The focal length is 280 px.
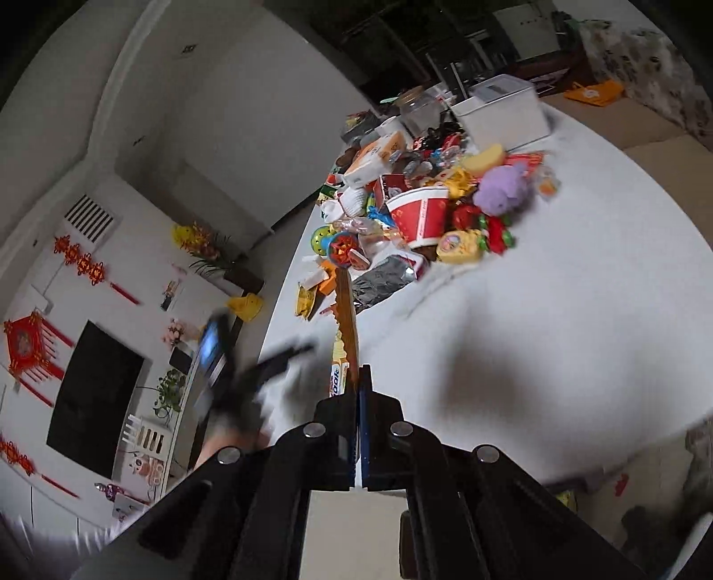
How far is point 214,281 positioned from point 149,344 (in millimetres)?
1112

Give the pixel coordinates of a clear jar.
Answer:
(419, 109)

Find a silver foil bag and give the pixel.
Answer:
(383,279)

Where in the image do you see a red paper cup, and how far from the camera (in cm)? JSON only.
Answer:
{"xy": [419, 214], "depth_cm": 36.7}

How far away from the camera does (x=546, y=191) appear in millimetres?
282

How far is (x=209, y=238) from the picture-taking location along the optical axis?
264.6 centimetres

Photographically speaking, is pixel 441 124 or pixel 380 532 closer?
pixel 441 124

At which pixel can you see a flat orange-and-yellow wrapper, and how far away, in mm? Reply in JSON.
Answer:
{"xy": [346, 321], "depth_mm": 118}

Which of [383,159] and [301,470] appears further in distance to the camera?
[383,159]

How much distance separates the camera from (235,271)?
2.841 meters

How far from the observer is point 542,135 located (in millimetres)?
345

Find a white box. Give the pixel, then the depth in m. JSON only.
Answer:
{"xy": [504, 112], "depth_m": 0.333}

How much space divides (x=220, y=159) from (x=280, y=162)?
955 millimetres

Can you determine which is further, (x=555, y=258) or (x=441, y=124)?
(x=441, y=124)

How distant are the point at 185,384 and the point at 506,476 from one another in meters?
2.781

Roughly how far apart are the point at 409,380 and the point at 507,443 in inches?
5.35

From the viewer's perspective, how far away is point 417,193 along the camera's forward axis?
14.48 inches

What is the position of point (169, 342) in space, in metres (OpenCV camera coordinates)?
(-1.857, 0.320, 2.207)

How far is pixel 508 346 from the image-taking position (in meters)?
0.244

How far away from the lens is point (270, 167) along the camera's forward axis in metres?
3.259

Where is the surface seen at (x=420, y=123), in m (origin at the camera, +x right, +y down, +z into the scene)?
(0.171, -0.518, 0.624)

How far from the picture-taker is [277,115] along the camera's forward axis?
265.3 centimetres
